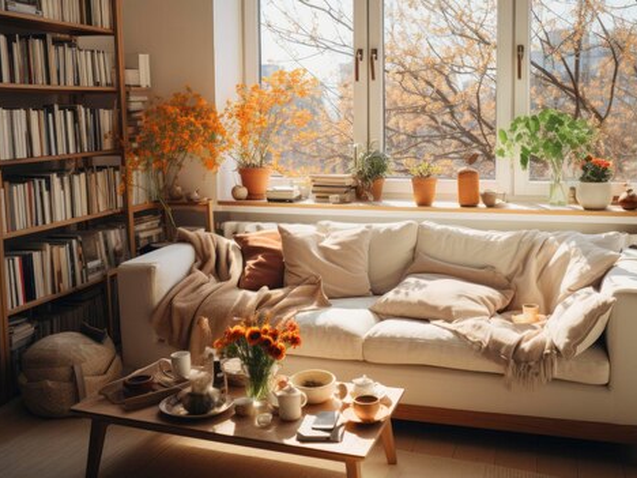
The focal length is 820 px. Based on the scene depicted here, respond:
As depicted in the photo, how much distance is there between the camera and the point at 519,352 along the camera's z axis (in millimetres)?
3355

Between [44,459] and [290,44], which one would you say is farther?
[290,44]

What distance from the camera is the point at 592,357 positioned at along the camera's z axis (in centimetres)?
329

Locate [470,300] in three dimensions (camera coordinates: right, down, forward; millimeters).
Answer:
(708, 286, 3816)

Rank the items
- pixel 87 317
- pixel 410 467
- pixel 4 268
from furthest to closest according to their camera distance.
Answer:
pixel 87 317 > pixel 4 268 > pixel 410 467

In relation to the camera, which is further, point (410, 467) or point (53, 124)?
point (53, 124)

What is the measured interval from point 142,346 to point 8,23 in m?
1.78

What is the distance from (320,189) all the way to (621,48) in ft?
6.26

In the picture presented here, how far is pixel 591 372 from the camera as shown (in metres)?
3.27

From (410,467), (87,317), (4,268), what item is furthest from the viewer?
(87,317)

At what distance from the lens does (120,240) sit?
16.2 ft

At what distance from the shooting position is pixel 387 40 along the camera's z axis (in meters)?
5.06

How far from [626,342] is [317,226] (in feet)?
6.32

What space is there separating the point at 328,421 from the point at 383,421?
202 mm

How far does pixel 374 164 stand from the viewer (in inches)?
194

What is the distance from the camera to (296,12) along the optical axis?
5250 millimetres

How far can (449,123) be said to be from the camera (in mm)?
4969

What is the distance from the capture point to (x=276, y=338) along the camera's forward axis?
9.82 feet

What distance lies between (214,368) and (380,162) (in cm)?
216

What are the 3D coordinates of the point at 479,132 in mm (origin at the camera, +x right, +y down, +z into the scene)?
(972, -640, 4922)

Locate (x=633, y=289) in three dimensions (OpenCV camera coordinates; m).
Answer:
(1.26, 0.20, 3.24)

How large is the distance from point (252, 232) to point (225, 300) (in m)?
0.72

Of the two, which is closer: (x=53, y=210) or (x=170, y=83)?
(x=53, y=210)
